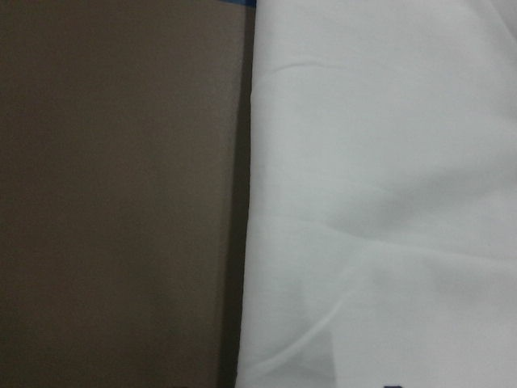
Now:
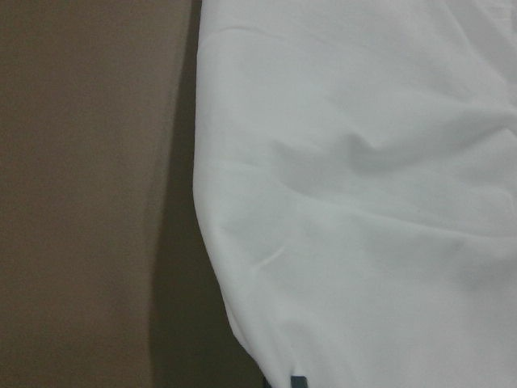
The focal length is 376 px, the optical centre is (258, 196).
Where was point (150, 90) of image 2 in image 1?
[202, 113]
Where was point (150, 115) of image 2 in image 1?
[204, 140]
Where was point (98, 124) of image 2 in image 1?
[152, 152]
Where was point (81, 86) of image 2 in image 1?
[133, 113]
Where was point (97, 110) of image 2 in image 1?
[150, 137]
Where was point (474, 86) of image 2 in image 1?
out of view
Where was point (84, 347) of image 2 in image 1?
out of view
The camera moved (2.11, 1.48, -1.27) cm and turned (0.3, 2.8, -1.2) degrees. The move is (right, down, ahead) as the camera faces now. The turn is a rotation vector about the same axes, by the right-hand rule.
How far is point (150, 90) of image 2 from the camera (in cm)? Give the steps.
In image 1: (202, 113)
Lens distortion: small
Corrected for the turn = (202, 113) rotated by (-0.3, -2.8, 1.2) degrees = (185, 113)
Shift in x = 185 − 150 = 35 px
Pixels from centre = 185 − 258 = -73 px
Depth = (focal length × move right − pixels from centre × move ahead) ÷ shift = (376 × 2.11 − (-73) × (-1.27)) ÷ 35 = (793.36 − 92.71) ÷ 35 = 700.65 ÷ 35 = 20.0 cm
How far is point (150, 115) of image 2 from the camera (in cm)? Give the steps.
In image 1: (204, 140)
Lens distortion: small
Corrected for the turn = (204, 140) rotated by (-0.3, -2.8, 1.2) degrees = (186, 140)
Shift in x = 186 − 150 = 36 px
Pixels from centre = 186 − 258 = -72 px
Depth = (focal length × move right − pixels from centre × move ahead) ÷ shift = (376 × 2.11 − (-72) × (-1.27)) ÷ 36 = (793.36 − 91.44) ÷ 36 = 701.92 ÷ 36 = 19.5 cm
